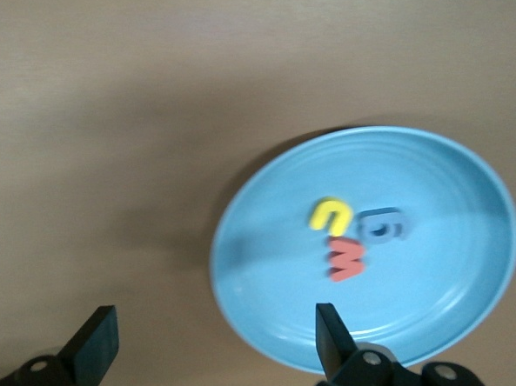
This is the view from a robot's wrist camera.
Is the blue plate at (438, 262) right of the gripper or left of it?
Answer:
right
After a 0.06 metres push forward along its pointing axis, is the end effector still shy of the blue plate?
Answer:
yes
